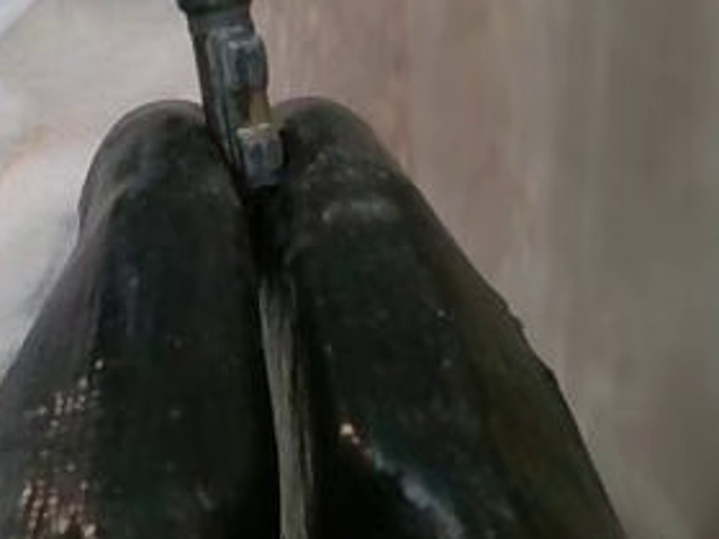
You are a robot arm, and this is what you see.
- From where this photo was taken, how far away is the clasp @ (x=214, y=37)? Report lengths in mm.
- roughly 85 millimeters
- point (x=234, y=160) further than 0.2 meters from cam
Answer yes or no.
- no
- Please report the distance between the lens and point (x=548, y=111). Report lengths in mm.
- roughly 202 millimeters
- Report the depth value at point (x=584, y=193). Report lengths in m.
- roughly 0.190 meters
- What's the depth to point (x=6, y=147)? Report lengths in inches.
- roughly 39.6 inches
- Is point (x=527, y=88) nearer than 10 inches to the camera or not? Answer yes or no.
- yes
